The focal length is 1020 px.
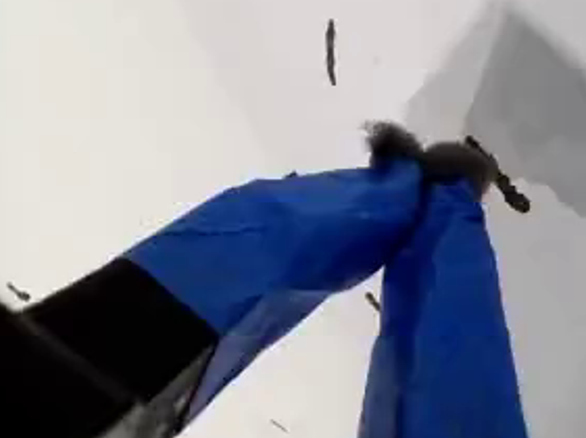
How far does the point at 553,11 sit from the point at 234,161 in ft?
0.270

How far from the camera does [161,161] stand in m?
0.243

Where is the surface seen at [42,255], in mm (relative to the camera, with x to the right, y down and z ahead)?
(-66, 10, 281)

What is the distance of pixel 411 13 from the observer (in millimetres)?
190

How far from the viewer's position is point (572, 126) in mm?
172

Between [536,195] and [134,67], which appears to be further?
[134,67]

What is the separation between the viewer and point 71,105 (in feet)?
0.860

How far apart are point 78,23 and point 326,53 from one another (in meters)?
0.078

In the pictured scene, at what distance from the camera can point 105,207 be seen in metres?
0.260

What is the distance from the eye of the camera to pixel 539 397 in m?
0.184

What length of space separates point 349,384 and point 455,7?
0.077 m

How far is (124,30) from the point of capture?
0.245 m

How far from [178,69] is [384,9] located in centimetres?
5.9

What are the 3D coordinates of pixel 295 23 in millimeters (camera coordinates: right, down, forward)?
(1, -39, 209)

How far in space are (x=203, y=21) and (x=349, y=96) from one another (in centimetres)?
4.3

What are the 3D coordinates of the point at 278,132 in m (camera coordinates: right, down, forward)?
(-0.003, -0.018, 0.217)

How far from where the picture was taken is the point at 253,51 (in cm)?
21.8

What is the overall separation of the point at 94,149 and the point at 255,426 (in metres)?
0.082

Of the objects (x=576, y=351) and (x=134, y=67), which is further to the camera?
(x=134, y=67)

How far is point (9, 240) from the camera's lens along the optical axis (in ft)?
0.954
